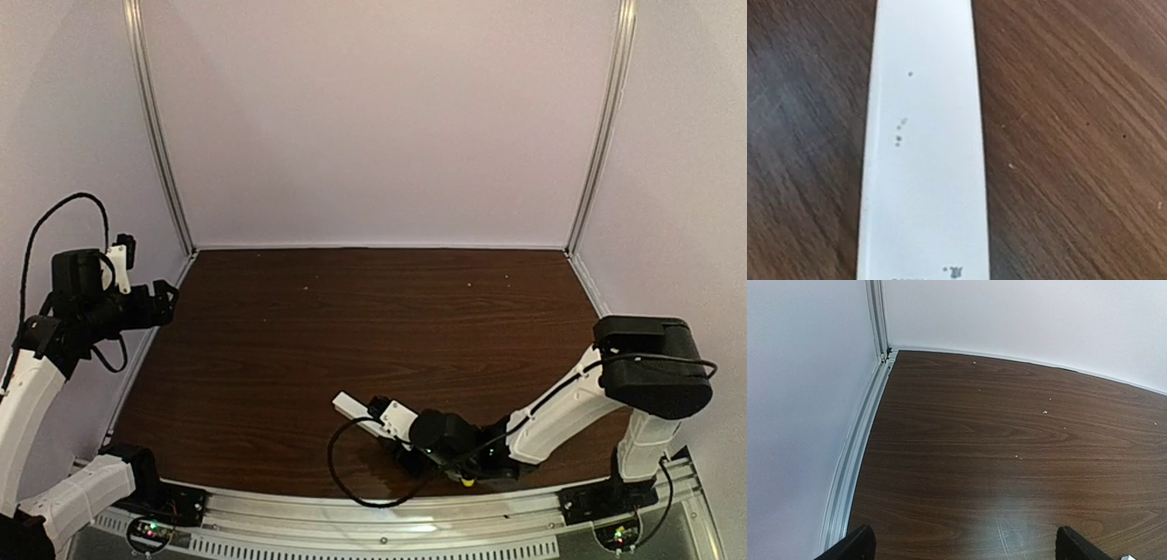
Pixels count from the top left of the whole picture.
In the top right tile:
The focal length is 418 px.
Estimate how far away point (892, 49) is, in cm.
11.0
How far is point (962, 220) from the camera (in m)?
0.087
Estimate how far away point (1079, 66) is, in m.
0.153
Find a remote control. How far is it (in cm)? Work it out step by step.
Position in the image: (921, 133)
Endpoints: (863, 167), (984, 167)
Apparent size = 984 - 863 = 121 px
True size: about 2.8 cm
Distance from the camera = focal length * true size / apparent size = 418 * 2.8 / 121 = 9.7 cm
